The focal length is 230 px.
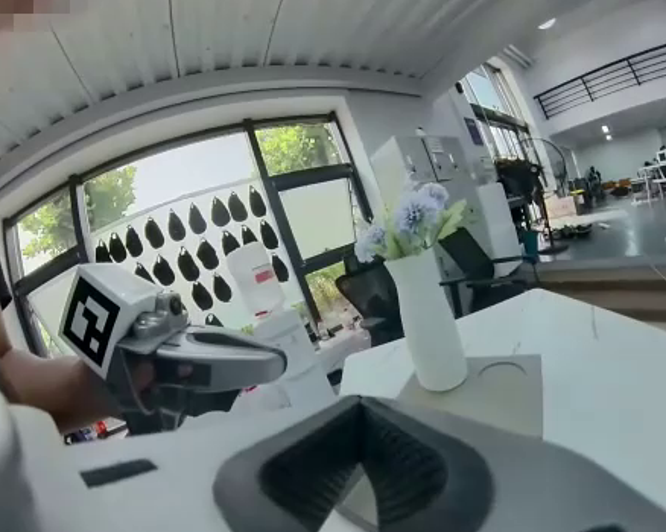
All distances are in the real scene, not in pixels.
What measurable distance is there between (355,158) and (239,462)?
2565mm

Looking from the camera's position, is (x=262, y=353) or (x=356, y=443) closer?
(x=356, y=443)

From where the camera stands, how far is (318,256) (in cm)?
220.0

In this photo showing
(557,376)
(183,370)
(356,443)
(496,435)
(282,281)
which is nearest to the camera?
(496,435)

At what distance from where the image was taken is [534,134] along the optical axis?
4.22 meters

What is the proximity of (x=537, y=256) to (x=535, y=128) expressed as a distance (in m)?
4.72

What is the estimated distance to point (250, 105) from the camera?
185.9 cm

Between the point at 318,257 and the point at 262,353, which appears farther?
the point at 318,257

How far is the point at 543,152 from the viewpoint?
13.399ft

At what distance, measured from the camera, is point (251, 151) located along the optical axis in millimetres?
2025

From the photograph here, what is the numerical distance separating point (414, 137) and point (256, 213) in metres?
1.55

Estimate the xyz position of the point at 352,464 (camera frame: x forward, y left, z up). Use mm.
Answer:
(86, -6, -93)

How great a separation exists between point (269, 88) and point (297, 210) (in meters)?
1.19

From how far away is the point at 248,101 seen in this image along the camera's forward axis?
1799 millimetres

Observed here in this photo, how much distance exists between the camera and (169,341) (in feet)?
0.56

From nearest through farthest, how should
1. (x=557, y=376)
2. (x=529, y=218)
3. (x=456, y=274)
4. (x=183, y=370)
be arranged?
(x=183, y=370) < (x=557, y=376) < (x=456, y=274) < (x=529, y=218)

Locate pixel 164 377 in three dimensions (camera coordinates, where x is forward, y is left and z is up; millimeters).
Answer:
(147, 131, -81)

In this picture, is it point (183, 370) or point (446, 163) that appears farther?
point (446, 163)

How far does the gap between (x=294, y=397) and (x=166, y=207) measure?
6.123 ft

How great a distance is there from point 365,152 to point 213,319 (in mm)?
2063

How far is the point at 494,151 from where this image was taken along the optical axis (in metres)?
3.46

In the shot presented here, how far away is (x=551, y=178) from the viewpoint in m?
4.08

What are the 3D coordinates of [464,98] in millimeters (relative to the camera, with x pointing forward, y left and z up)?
(2910, -1994, 2763)
